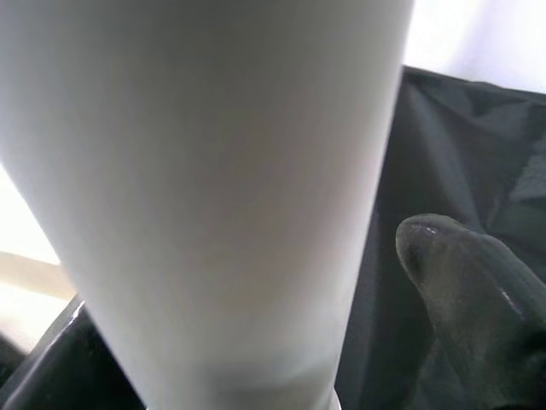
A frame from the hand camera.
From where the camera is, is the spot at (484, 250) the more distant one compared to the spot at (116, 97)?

yes

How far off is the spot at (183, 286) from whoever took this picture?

5.2 cm

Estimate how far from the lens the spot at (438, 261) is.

7.7 cm

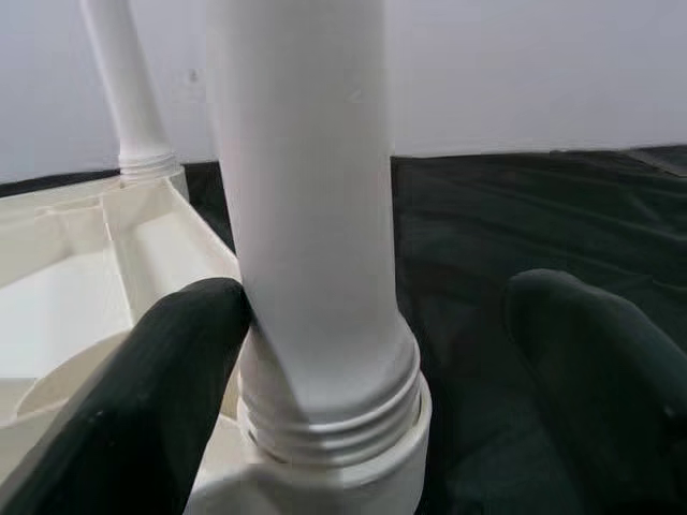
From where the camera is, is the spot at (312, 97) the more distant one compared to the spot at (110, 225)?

no

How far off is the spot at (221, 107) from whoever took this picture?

8.0 cm

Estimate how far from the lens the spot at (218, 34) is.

7.4 cm

